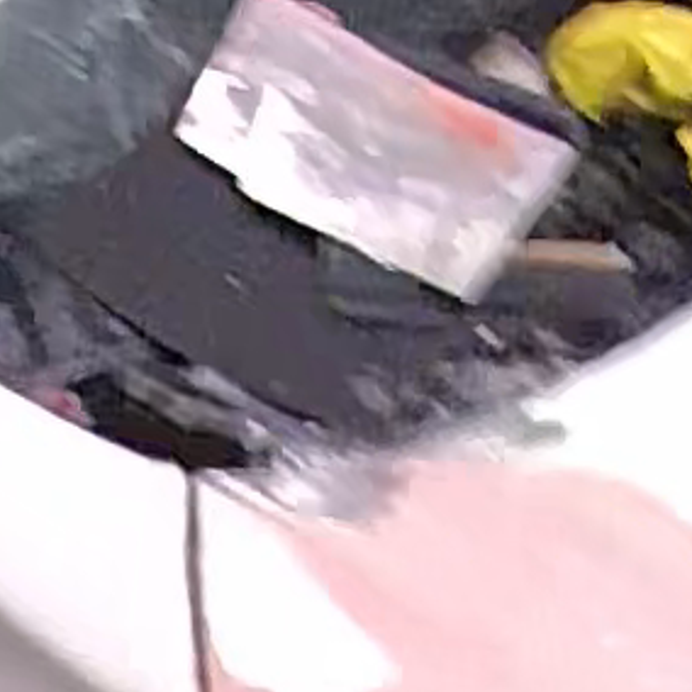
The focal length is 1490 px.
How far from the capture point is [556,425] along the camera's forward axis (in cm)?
63.3

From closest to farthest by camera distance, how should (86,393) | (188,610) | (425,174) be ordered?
(188,610), (86,393), (425,174)

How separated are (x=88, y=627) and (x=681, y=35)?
1.375 feet

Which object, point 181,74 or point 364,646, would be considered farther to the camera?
point 181,74

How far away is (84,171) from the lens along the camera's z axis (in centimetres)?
66.9

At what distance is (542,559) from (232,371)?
15.6 centimetres

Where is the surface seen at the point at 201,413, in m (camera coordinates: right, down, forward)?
(-0.061, 0.028, 0.629)

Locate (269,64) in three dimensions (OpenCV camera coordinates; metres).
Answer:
(-0.037, -0.134, 0.704)

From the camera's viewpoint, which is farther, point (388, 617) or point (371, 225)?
point (371, 225)

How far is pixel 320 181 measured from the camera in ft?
2.268

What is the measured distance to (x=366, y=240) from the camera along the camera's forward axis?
2.254 feet

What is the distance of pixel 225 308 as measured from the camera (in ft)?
2.182

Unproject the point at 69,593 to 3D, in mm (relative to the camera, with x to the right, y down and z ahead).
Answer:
(-102, 91, 557)

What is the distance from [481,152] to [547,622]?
0.787ft

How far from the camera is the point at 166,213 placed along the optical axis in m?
0.674

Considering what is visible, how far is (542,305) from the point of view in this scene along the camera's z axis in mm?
692

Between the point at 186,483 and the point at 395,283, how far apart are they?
0.166 metres

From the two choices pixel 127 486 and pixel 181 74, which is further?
pixel 181 74

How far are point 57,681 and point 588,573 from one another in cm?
20.3

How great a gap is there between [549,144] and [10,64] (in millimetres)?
261

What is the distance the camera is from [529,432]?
636mm

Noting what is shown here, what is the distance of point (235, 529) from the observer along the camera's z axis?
1.872 feet

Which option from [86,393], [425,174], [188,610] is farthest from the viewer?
[425,174]
